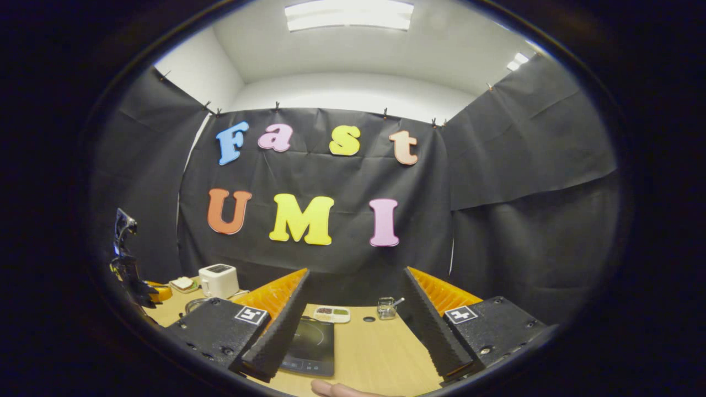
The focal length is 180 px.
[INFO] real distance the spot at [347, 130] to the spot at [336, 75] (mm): 1898
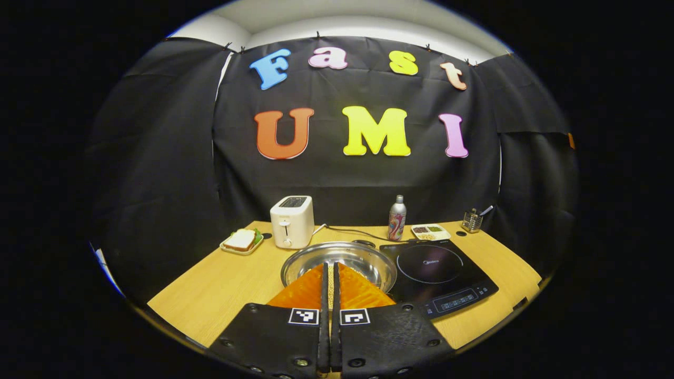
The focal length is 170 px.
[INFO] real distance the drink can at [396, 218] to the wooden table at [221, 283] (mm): 585
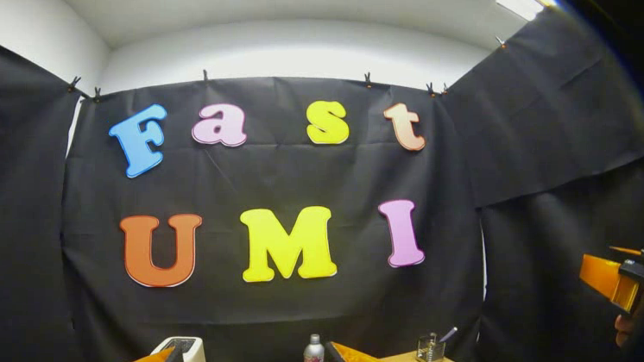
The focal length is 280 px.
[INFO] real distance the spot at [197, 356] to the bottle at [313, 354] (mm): 313
